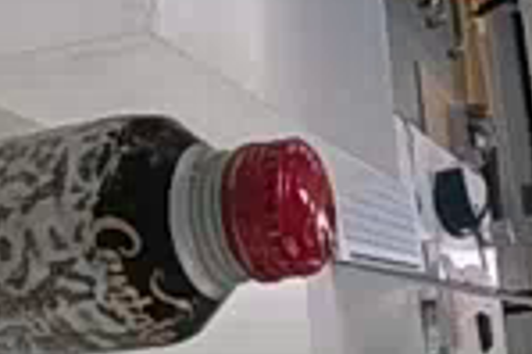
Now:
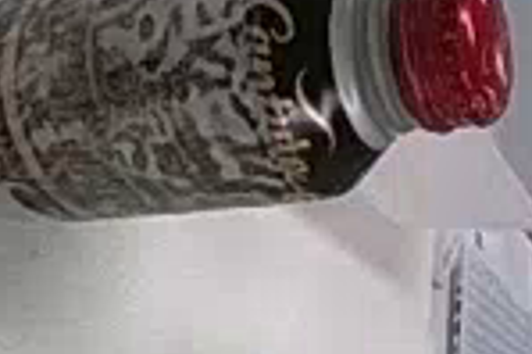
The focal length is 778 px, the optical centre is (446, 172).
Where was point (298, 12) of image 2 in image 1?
[141, 225]
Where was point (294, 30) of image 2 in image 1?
[140, 243]
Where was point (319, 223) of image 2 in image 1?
hidden
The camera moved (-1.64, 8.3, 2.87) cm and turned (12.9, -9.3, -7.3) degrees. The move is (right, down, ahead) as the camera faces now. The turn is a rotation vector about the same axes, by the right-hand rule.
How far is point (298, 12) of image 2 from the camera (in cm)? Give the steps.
In image 1: (141, 225)
Lens distortion: small
With the camera's turn undone = (141, 225) rotated by (-12.9, 9.3, 7.3) degrees = (256, 368)
Parallax in y = 368 − 12 = 356 px
Pixels from centre = 368 − 172 = 196 px
Depth = (focal length × move down − pixels from centre × move ahead) / parallax = (778 × 8.3 − 196 × 2.87) / 356 = (6457.4 − 562.52) / 356 = 5894.88 / 356 = 16.6 cm
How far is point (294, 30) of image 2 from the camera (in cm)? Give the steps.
In image 1: (140, 243)
Lens distortion: small
With the camera's turn undone = (140, 243) rotated by (-12.9, 9.3, 7.3) degrees = (252, 386)
Parallax in y = 386 − 30 = 356 px
Pixels from centre = 386 − 172 = 214 px
Depth = (focal length × move down − pixels from centre × move ahead) / parallax = (778 × 8.3 − 214 × 2.87) / 356 = (6457.4 − 614.18) / 356 = 5843.22 / 356 = 16.4 cm
